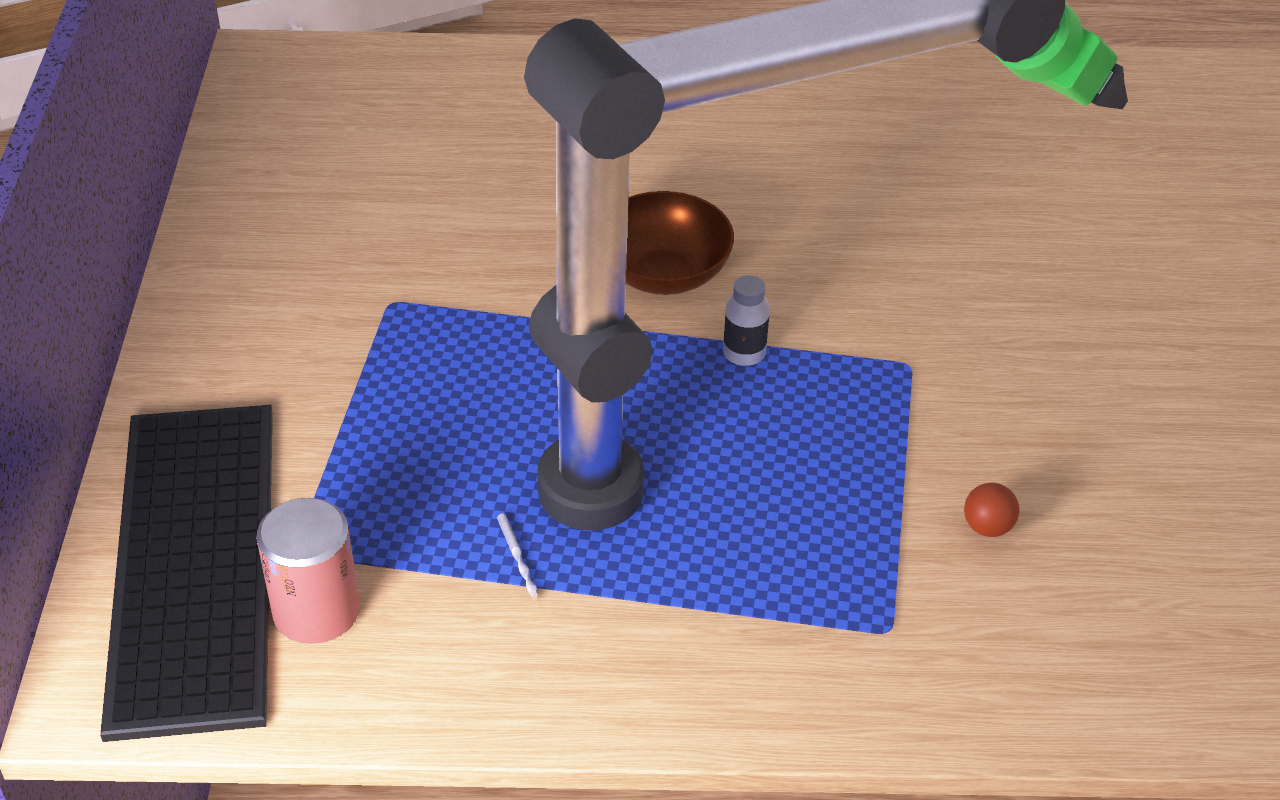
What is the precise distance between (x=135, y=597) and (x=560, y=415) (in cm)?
39.3

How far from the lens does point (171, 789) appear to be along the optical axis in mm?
2009

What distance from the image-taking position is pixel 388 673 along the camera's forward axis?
1513 mm

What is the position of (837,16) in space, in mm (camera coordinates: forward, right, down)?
(1399, 152, -296)

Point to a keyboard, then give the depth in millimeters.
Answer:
(191, 577), 1563 millimeters

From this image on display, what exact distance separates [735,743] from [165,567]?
1.685 ft

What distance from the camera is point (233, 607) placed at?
60.68 inches

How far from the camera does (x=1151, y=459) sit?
1.699 m

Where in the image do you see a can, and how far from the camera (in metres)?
(309, 570), 1.460 metres

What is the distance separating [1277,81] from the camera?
212.9cm

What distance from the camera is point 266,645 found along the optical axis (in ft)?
4.976

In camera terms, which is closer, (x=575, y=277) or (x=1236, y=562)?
(x=575, y=277)

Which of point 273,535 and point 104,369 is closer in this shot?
point 273,535

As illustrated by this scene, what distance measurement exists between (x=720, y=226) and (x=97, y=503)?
675mm

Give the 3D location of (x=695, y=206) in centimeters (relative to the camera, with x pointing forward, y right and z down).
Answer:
(188.8, 5.8, -20.1)

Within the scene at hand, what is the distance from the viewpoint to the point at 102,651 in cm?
152.4

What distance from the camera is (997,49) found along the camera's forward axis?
1.469 metres

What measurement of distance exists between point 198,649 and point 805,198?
2.714 feet

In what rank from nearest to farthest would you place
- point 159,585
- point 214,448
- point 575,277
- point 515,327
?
point 575,277 → point 159,585 → point 214,448 → point 515,327
